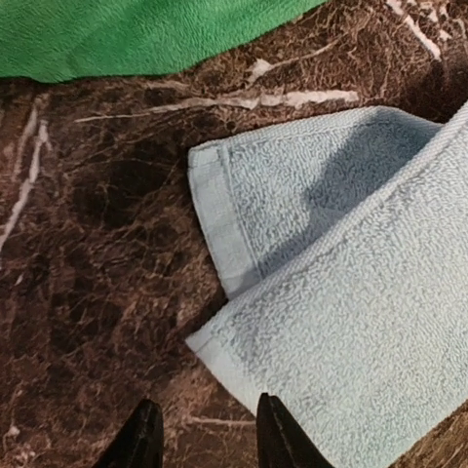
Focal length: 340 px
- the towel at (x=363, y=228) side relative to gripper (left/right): right
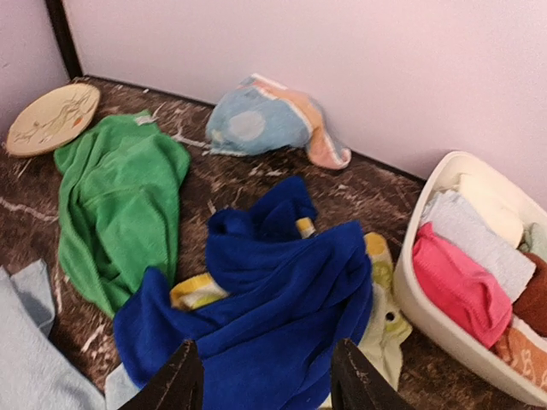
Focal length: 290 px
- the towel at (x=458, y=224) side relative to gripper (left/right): right
